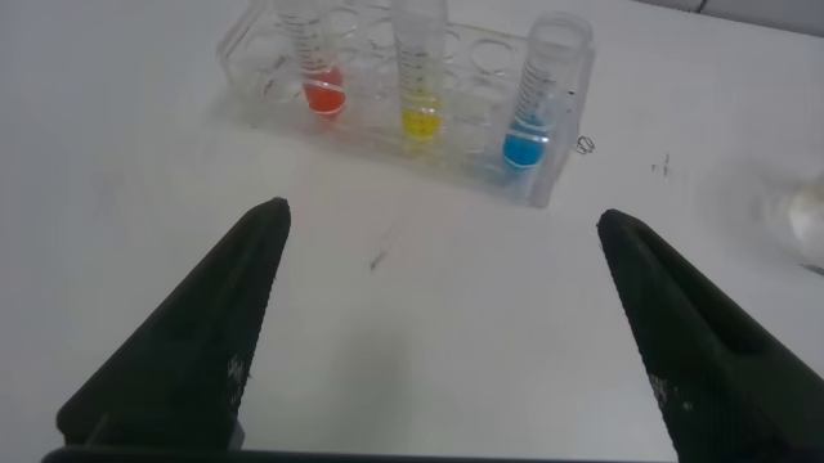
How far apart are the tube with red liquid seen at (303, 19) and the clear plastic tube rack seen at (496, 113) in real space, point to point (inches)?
6.1 inches.
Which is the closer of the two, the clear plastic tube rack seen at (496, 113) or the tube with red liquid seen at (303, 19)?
The tube with red liquid.
